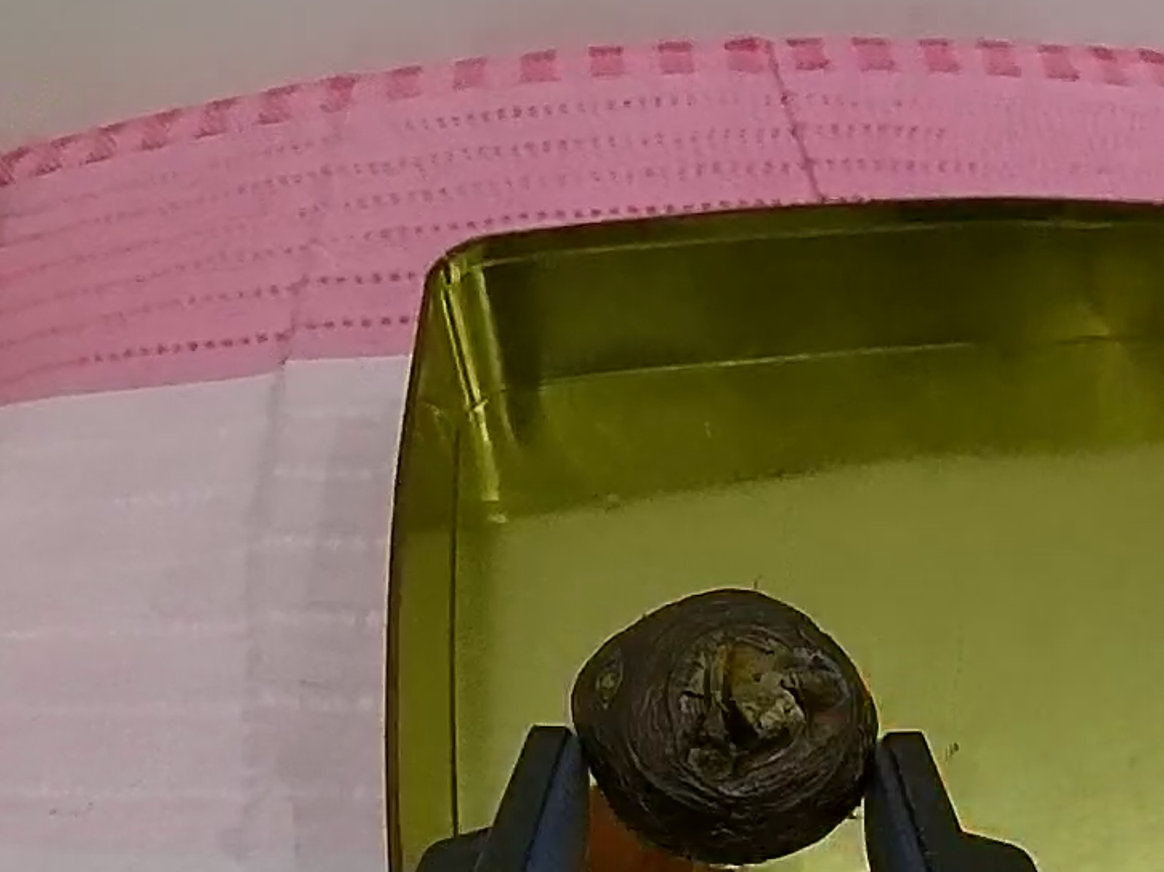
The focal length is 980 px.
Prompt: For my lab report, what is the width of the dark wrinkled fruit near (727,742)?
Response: ~3.4 centimetres

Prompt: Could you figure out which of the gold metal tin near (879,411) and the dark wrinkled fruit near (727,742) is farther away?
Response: the gold metal tin

